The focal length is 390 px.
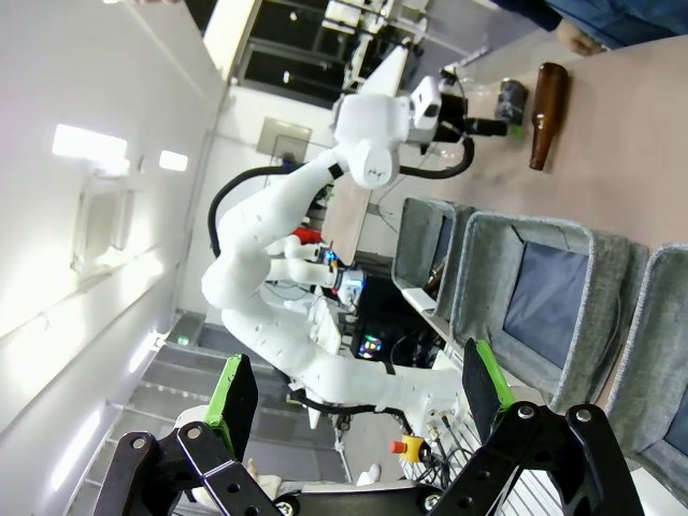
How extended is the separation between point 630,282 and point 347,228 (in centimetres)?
183.5

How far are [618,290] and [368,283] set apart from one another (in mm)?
1687

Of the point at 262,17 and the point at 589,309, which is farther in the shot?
the point at 262,17

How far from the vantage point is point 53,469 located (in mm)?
2045

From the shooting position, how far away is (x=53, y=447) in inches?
82.42

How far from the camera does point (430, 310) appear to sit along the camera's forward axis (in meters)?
0.780

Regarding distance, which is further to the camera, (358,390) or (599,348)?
(358,390)

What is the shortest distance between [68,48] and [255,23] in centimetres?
517.0

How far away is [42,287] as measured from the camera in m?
1.939

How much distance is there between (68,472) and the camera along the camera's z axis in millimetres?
2239

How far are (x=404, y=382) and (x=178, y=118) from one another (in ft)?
14.330

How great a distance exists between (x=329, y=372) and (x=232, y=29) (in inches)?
258.51

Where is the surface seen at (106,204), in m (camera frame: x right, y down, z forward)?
(-1.936, -0.498, 2.758)

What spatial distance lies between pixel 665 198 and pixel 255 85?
675.6 cm

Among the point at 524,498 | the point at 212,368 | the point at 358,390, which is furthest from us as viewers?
the point at 212,368

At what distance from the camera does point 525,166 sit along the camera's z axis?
0.663 meters

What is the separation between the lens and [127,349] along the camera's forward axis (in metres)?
3.753

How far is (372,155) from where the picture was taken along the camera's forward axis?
0.636 meters

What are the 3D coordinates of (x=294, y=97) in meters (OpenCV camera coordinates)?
(-0.864, -2.887, 6.246)

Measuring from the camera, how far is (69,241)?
222.2cm

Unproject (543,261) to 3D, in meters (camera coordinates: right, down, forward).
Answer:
(0.313, -0.006, 0.563)

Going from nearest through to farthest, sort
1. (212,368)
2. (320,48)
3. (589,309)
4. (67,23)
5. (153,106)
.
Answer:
(589,309) → (67,23) → (153,106) → (212,368) → (320,48)
